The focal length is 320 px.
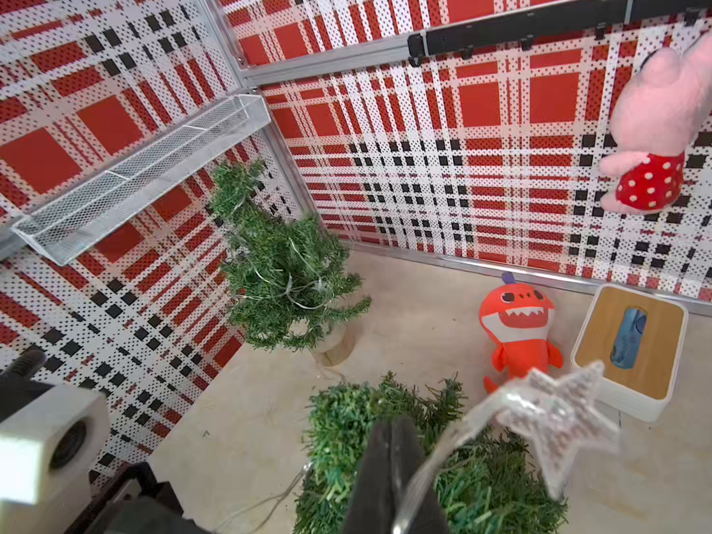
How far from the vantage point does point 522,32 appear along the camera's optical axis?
40.4 cm

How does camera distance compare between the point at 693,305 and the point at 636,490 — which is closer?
the point at 636,490

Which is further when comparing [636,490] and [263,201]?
[263,201]

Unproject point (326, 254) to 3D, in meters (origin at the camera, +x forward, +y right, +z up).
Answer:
(0.573, -0.048, 0.022)

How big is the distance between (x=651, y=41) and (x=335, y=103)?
0.535 m

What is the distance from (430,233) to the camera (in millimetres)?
828

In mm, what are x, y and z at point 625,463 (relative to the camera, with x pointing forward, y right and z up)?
(410, 372, -252)

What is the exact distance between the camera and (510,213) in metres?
0.658

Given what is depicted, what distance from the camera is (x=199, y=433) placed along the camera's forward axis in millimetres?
696

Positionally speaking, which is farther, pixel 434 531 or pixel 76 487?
pixel 76 487

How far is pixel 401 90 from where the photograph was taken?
23.69 inches

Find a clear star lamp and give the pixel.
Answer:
(559, 415)

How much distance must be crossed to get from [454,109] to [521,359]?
423 mm

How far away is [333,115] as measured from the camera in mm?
728

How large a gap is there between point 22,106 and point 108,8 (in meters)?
0.206

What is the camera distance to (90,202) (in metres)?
0.557

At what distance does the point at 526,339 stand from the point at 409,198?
410mm

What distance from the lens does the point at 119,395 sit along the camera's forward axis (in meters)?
0.692
